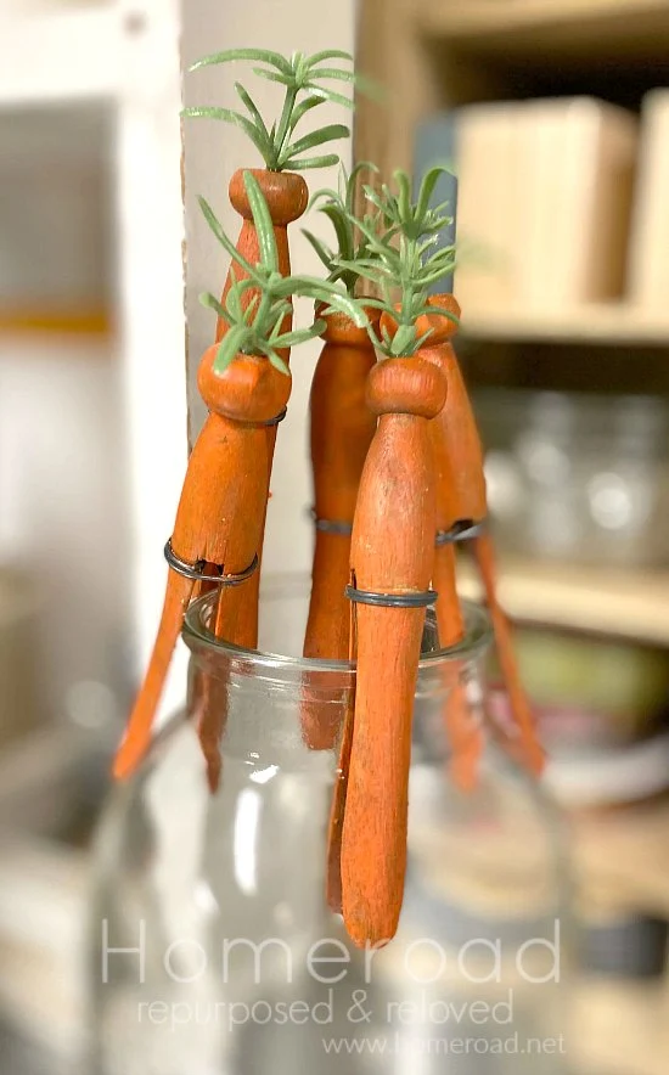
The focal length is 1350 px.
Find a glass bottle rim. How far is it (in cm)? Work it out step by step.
Position in the image: (311, 665)
Edge pixels: (183, 631), (489, 641)
Size in pixels = sqrt((489 - 183)^2 + (641 - 631)^2) = 306 px
Actual size ≈ 6.1 cm
Depth = focal length * actual size / size in pixels = 1350 * 6.1 / 306 = 26.9 cm
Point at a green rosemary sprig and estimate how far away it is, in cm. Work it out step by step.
Position in the image: (265, 293)
Edge pixels: (246, 172), (287, 371)
Size in pixels = sqrt((287 - 246)^2 + (371 - 172)^2) = 203 px
Actual size ≈ 3.5 cm
Depth = focal length * actual size / size in pixels = 1350 * 3.5 / 203 = 23.3 cm
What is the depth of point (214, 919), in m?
0.354
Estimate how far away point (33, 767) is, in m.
0.386
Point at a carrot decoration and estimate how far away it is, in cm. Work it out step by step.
Position in the image: (389, 570)
Edge pixels: (365, 941), (408, 181)
Size in pixels = sqrt((408 - 365)^2 + (941 - 181)^2) = 761 px
Actual size ≈ 13.2 cm
Depth = focal length * actual size / size in pixels = 1350 * 13.2 / 761 = 23.4 cm
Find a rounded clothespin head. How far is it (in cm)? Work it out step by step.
Position in the image: (243, 387)
Edge pixels: (197, 376), (287, 399)
Size in pixels = sqrt((287 - 197)^2 + (399 - 376)^2) = 93 px
Actual size ≈ 1.6 cm
Depth = focal length * actual size / size in pixels = 1350 * 1.6 / 93 = 23.2 cm
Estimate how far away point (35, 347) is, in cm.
36.6
